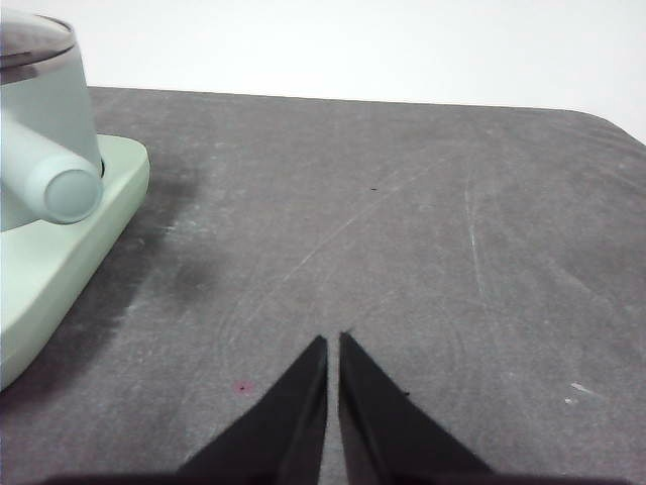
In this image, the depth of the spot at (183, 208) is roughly 40 centimetres.
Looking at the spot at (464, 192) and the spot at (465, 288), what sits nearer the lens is the spot at (465, 288).
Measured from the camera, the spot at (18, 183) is 19 centimetres away.
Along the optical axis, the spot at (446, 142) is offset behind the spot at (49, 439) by 35 centimetres.
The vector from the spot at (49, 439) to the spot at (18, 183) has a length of 12 centimetres.
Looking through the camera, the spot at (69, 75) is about 27 centimetres away.
